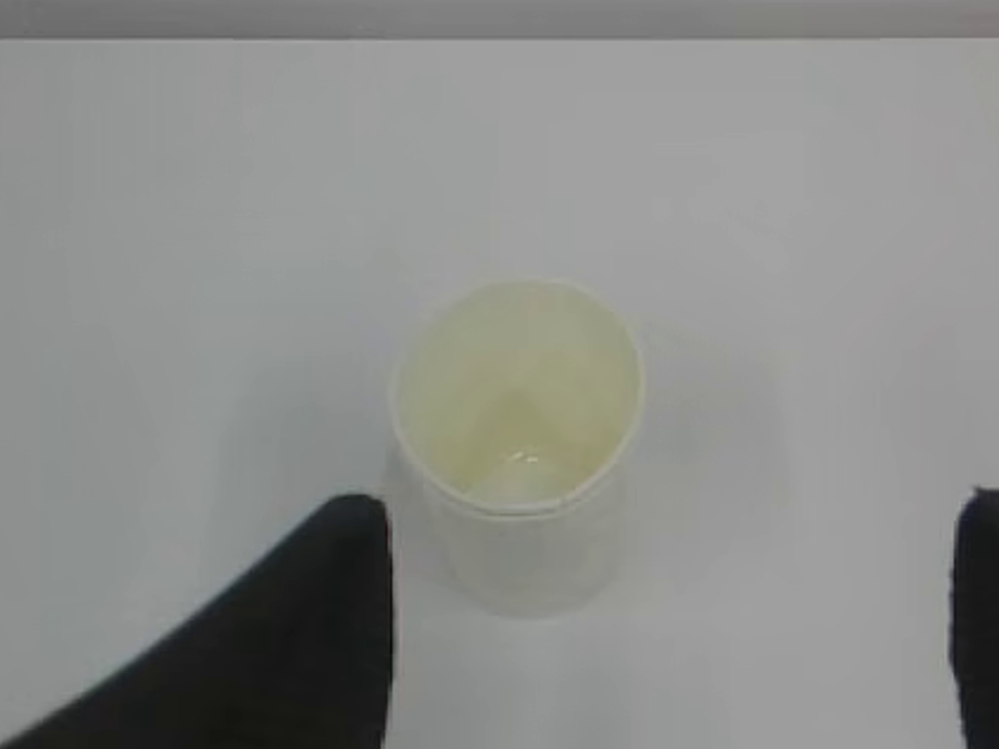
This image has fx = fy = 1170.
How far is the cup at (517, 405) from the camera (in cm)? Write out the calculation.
Physical size ≈ 10.1 cm
Edge pixels: (517, 281), (517, 614)
Apparent size = 614 - 281 = 333 px
Distance from the camera = focal length × physical size / apparent size = 1170 × 10.1 / 333 = 35.5 cm
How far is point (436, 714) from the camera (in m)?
0.344
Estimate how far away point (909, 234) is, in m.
0.478
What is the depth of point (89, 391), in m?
0.412
